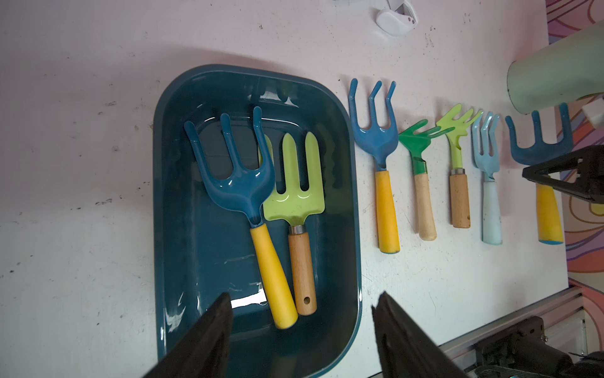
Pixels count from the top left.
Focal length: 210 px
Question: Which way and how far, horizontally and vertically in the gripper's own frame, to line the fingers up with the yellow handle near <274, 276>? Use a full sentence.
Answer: The in-plane displacement from the gripper axis to the yellow handle near <274, 276> amounts to 2.8 centimetres to the left and 8.5 centimetres down.

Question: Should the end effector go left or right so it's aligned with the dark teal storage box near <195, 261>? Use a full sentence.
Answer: The side of the gripper that the dark teal storage box near <195, 261> is on is the left.

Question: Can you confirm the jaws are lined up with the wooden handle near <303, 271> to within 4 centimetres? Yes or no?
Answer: No

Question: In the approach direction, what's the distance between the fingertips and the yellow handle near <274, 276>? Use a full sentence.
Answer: Only counting the approach direction, the yellow handle near <274, 276> is forward of the fingertip plane by 9.0 centimetres.

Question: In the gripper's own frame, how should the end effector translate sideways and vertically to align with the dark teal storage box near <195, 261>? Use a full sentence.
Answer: In the gripper's frame, pointing the fingers straight at the dark teal storage box near <195, 261> calls for a shift of 10.4 centimetres to the left and 6.6 centimetres down.

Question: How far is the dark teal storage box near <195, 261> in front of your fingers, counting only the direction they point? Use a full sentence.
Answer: Counting only the direction the gripper points, the dark teal storage box near <195, 261> is ahead of the jaw tips by 9.0 centimetres.

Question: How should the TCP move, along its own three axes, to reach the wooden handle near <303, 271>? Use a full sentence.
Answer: Measured from the fingertips in gripper coordinates, the wooden handle near <303, 271> lies 0.1 centimetres to the right, 8.6 centimetres down and 9.7 centimetres forward.

